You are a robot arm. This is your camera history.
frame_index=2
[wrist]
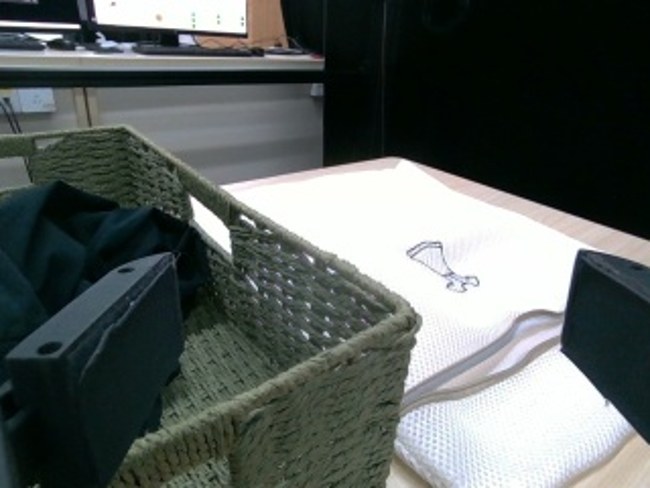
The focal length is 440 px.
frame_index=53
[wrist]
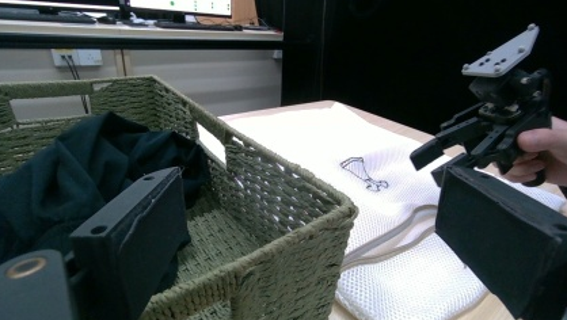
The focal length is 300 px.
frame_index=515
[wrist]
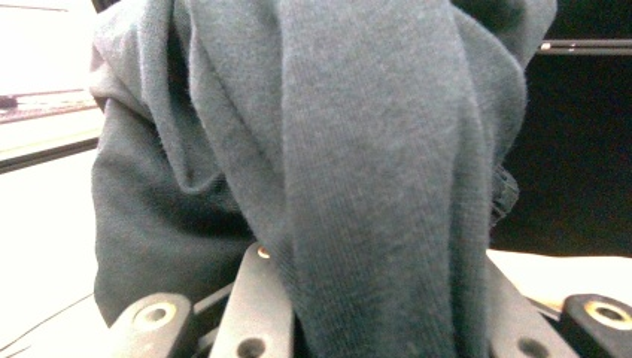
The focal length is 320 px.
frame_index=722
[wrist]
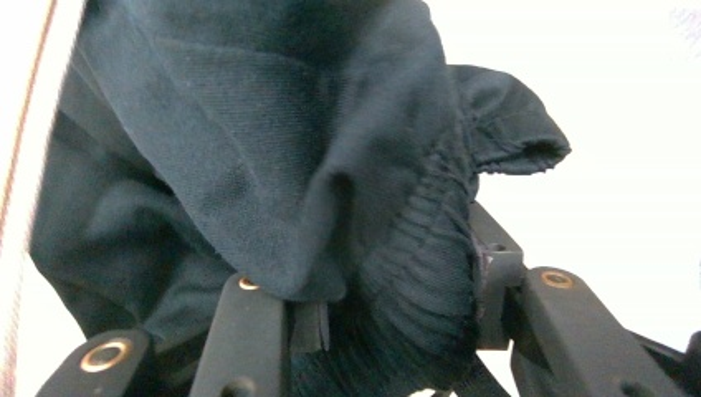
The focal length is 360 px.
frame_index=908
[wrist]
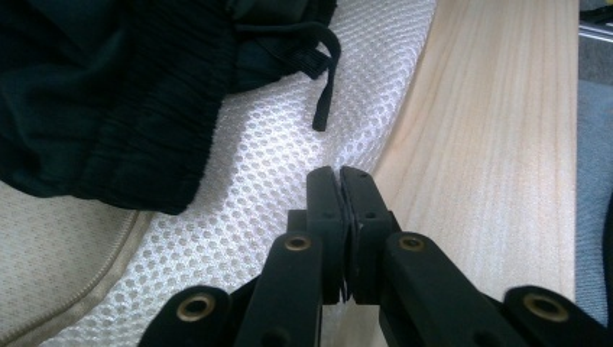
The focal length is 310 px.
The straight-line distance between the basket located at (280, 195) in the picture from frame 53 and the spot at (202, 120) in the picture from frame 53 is 5.4 inches.
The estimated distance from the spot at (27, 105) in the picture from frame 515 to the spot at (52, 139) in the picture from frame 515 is 22.7 inches.
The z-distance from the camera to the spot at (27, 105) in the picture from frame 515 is 54.8 inches.
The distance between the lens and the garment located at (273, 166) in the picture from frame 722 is 2.9 inches.
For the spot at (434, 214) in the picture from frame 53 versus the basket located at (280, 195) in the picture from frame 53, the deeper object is the spot at (434, 214) in the picture from frame 53.
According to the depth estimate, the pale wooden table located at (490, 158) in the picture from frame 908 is 4.9 inches from the camera.
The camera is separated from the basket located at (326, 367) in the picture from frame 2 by 5.9 inches.
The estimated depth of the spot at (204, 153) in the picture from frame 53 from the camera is 13.3 inches.
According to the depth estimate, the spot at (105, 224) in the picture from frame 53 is 2.5 inches from the camera.
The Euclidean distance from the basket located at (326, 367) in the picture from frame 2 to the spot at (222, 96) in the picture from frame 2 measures 66.8 inches.
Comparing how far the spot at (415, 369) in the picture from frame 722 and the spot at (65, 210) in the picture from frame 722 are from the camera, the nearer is the spot at (415, 369) in the picture from frame 722.
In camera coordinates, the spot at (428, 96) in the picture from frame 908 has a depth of 5.3 inches.
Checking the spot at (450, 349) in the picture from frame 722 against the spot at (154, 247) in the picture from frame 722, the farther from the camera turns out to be the spot at (154, 247) in the picture from frame 722.
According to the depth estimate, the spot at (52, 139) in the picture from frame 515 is 40.6 inches from the camera.
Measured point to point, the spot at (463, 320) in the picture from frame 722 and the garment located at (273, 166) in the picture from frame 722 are 2.0 inches apart.
